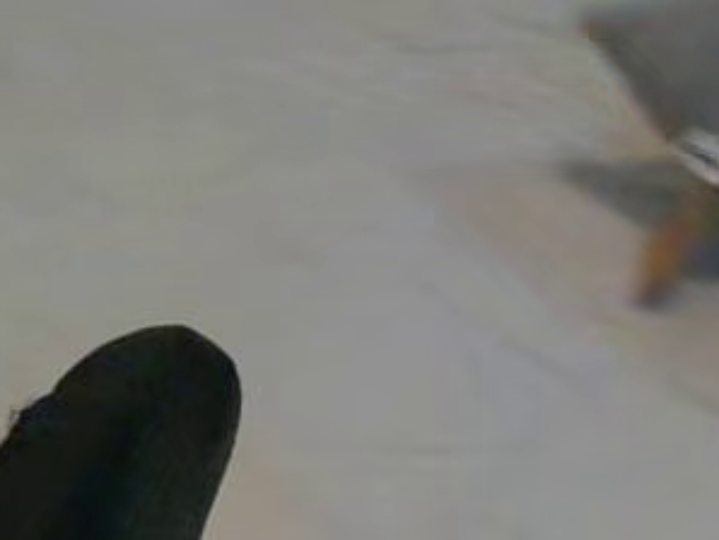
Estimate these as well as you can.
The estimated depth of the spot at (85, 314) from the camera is 408 millimetres.
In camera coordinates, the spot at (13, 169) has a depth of 492 millimetres.
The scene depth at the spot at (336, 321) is 401 millimetres.
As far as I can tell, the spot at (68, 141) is 512 millimetres from the camera.
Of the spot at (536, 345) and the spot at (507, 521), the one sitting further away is the spot at (536, 345).
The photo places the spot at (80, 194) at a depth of 475 millimetres.
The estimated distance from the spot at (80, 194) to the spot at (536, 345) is 227 millimetres.
